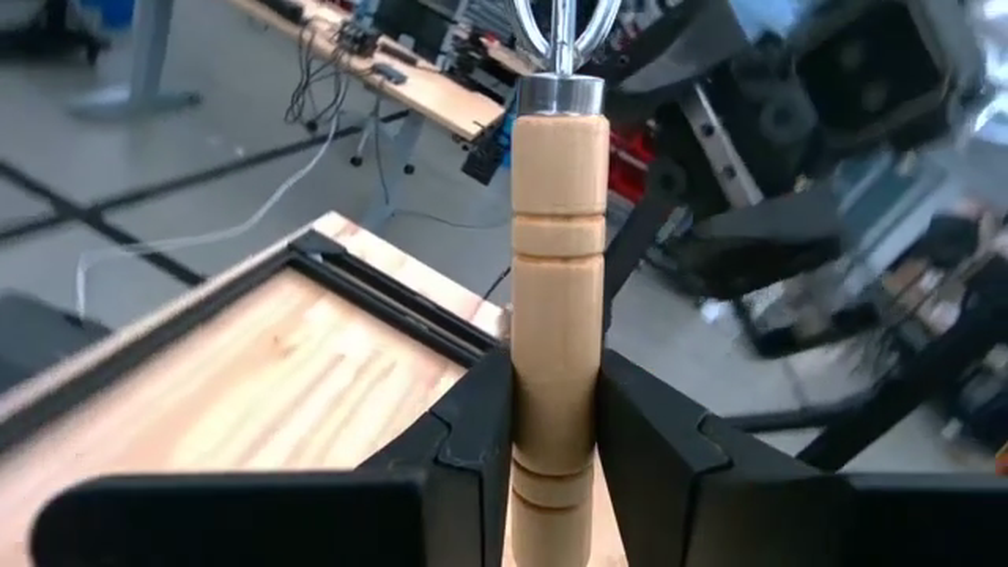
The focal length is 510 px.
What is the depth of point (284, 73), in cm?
360.4
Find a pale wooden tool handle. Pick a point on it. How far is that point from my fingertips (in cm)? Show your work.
Where the fingertips would meet: at (555, 377), depth ≈ 11.0 cm
Pale wooden tool handle: at (561, 142), depth ≈ 8.7 cm
Ahead = object depth − fingertip depth = 8.7 − 11.0 = -2.3 cm
Right of the fingertips ≈ -0.1 cm
Down from the fingertips ≈ -4.4 cm
Distance = √(ahead² + right² + down²) = √((-2.3)² + (-0.1)² + (-4.4)²) = 5.0 cm
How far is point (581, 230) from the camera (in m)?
0.092
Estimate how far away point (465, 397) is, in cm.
8.1
